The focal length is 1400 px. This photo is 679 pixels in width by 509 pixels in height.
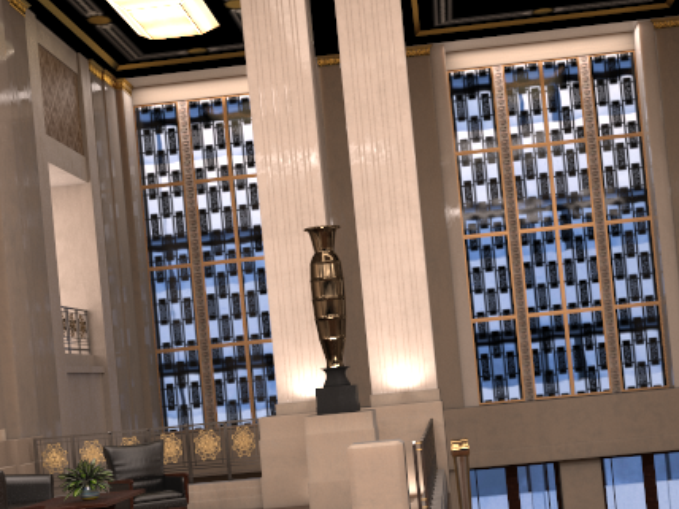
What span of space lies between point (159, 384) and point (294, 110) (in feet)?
27.9

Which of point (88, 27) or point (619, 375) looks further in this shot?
point (619, 375)

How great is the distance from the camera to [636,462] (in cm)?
2130

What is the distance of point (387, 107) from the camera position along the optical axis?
15.1 meters

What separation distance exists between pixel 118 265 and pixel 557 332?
22.8 ft

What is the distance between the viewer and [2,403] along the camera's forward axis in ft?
49.8

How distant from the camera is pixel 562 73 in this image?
2242cm

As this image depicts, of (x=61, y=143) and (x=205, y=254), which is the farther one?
(x=205, y=254)

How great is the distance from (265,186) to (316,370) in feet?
6.76

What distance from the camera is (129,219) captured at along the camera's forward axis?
72.5ft

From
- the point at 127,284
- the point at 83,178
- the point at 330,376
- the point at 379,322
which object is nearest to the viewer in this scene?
the point at 330,376

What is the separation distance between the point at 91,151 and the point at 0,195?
5.09 meters

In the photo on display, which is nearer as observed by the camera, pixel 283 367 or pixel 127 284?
pixel 283 367

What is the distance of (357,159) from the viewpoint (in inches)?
595

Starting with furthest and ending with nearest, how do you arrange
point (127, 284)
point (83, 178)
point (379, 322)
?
point (127, 284), point (83, 178), point (379, 322)

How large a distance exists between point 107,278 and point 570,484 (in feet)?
25.0

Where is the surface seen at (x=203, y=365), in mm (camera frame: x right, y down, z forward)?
(-2186, 1797, 22463)

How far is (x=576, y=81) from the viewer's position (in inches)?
881

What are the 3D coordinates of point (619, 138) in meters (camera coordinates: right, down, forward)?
(4.42, -1.81, 22.26)

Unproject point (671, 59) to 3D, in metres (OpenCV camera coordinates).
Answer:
(5.09, -2.97, 21.66)

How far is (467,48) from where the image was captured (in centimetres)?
2246

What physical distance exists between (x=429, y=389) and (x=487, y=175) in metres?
8.12

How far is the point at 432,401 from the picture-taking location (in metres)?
14.6
